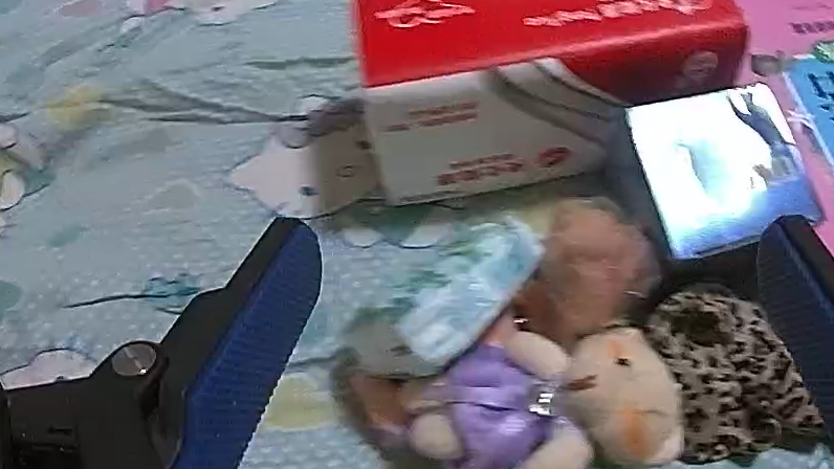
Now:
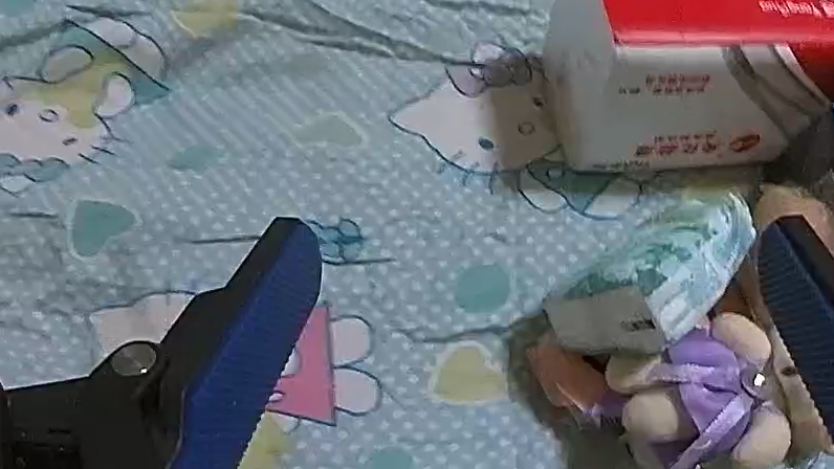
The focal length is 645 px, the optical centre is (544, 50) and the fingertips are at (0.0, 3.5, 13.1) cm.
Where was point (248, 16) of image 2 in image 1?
[104, 104]
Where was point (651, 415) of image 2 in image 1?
[433, 435]
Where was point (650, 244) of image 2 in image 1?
[418, 272]
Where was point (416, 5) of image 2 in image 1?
[244, 71]
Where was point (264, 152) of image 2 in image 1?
[121, 223]
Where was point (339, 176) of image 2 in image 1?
[180, 236]
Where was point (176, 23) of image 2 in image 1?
[49, 119]
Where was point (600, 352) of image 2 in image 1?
[395, 377]
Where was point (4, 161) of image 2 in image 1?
out of view
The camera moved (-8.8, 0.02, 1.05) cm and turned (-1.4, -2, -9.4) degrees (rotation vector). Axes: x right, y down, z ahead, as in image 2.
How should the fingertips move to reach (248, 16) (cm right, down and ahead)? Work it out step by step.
Match in image 1: (104, 104)
Lens distortion: too large to triangulate
Estimated depth ≈ 29.6 cm
Right of the camera ≈ -14.7 cm
Down from the camera ≈ -1.7 cm
From the fingertips = (right, down, depth) − fingertips = (-14.7, -1.7, 29.6) − (0.0, 3.5, 13.1) = (-14.7, -5.2, 16.5) cm
Between the fingers? no
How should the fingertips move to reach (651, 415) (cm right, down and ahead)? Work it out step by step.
Match in image 1: (433, 435)
Lens distortion: too large to triangulate
Estimated depth ≈ 18.6 cm
Right of the camera ≈ 3.5 cm
Down from the camera ≈ 12.0 cm
From the fingertips = (right, down, depth) − fingertips = (3.5, 12.0, 18.6) − (0.0, 3.5, 13.1) = (3.5, 8.5, 5.5) cm
Between the fingers? no
